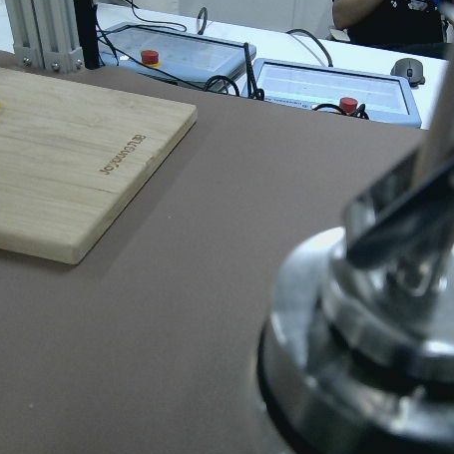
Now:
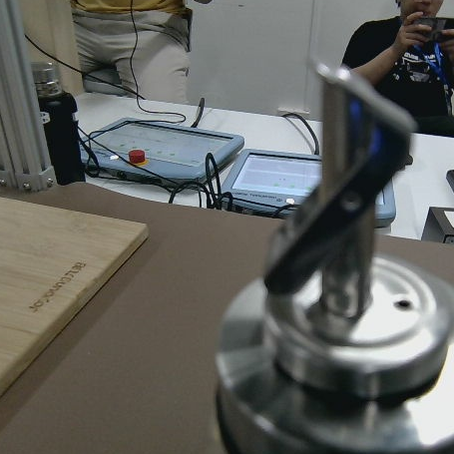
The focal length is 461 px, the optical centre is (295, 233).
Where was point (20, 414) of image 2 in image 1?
[116, 265]
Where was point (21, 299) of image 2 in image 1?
[88, 163]
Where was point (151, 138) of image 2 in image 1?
[158, 42]
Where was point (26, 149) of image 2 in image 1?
[56, 22]
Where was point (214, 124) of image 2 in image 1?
[217, 35]
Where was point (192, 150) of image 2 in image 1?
[204, 55]
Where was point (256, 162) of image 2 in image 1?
[273, 70]
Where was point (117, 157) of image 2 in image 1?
[127, 57]
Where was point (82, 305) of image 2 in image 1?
[149, 175]
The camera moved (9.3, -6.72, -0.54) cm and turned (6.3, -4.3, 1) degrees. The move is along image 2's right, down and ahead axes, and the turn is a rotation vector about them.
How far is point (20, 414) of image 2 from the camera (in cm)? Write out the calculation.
Same point in image 1: (116, 265)
Lens distortion: small
Without the rotation = (116, 265) rotated by (-6.3, 4.3, -1) degrees = (154, 318)
Shift in x = 154 - 20 = 134 px
Pixels from centre = 154 - 295 = -141 px
Depth = (focal length * move right - pixels from centre * move ahead) / shift = (461 * 9.3 - (-141) * (-0.54)) / 134 = (4287.3 - 76.14) / 134 = 4211.16 / 134 = 31.4 cm
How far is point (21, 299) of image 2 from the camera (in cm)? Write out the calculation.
Same point in image 1: (88, 163)
Lens distortion: small
Without the rotation = (88, 163) rotated by (-6.3, 4.3, -1) degrees = (129, 219)
Shift in x = 129 - 21 = 108 px
Pixels from centre = 129 - 295 = -166 px
Depth = (focal length * move right - pixels from centre * move ahead) / shift = (461 * 9.3 - (-166) * (-0.54)) / 108 = (4287.3 - 89.64) / 108 = 4197.66 / 108 = 38.9 cm
